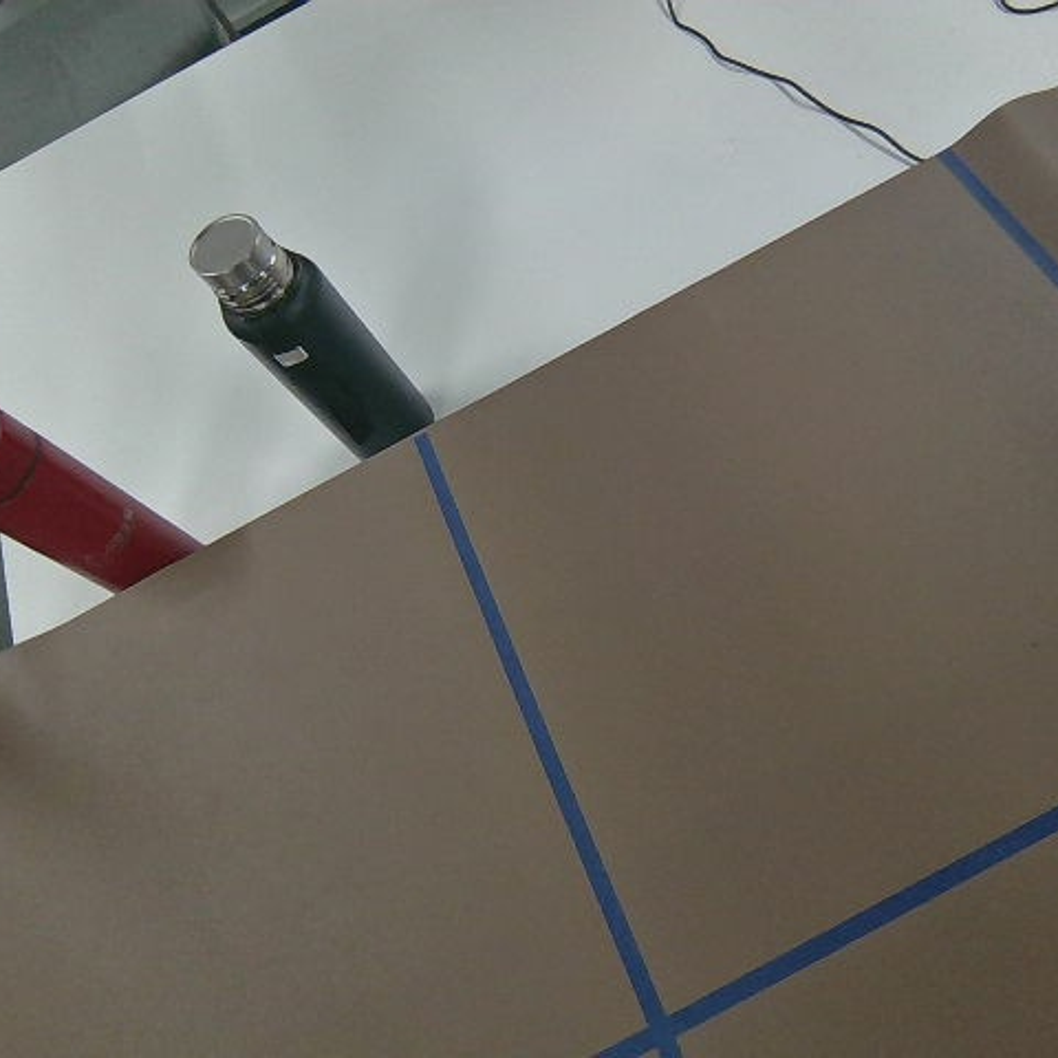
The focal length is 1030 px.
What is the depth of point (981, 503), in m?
0.574
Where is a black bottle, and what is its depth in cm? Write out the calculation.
Position in the image: (281, 307)
Edge pixels: (267, 366), (344, 303)
Apparent size = √((344 - 267)² + (366 - 303)²) = 99 px
Physical size ≈ 6.5 cm
Depth = focal length · physical size / apparent size = 1030 · 6.5 / 99 = 67.6 cm
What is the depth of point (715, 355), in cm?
65.7
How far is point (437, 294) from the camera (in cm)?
87.6
